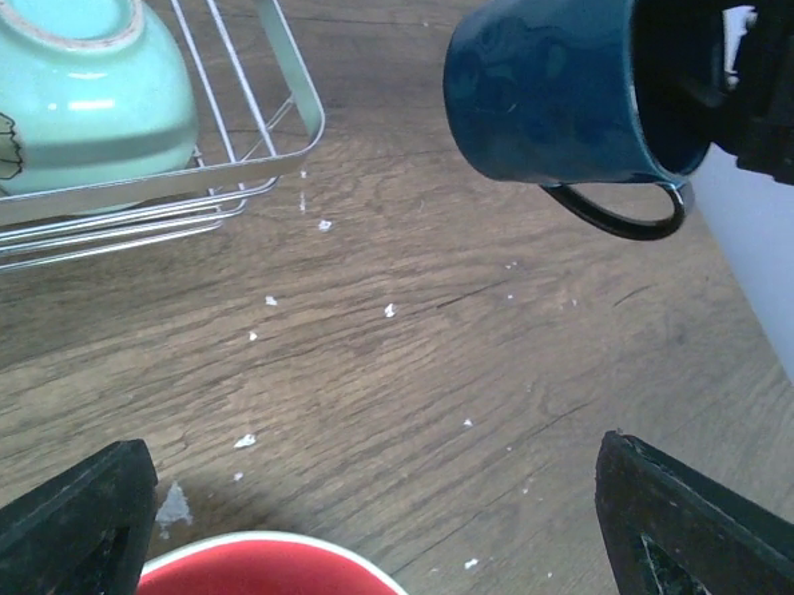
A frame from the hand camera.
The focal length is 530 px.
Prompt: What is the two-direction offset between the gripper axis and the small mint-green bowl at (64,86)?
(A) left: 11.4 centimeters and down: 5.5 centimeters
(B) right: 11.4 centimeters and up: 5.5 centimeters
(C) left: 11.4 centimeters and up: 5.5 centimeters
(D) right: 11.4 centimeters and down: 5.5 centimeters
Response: (C)

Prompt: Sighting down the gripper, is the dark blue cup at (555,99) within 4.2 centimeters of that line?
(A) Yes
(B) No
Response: (B)

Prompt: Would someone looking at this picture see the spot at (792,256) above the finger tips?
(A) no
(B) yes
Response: (B)

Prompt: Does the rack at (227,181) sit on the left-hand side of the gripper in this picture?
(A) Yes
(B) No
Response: (A)

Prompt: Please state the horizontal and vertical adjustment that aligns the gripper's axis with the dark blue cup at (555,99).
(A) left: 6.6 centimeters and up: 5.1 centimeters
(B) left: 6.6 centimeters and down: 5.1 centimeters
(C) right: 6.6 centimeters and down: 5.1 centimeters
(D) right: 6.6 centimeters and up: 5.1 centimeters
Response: (D)

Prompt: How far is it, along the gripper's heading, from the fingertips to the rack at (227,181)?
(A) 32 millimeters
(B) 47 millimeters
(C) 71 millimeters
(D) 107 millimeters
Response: (D)

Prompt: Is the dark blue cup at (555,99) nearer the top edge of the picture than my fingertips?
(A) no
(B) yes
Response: (B)

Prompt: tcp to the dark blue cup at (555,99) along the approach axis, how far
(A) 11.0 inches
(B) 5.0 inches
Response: (B)

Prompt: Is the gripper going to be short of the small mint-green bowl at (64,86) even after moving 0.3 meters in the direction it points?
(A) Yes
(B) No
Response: (B)

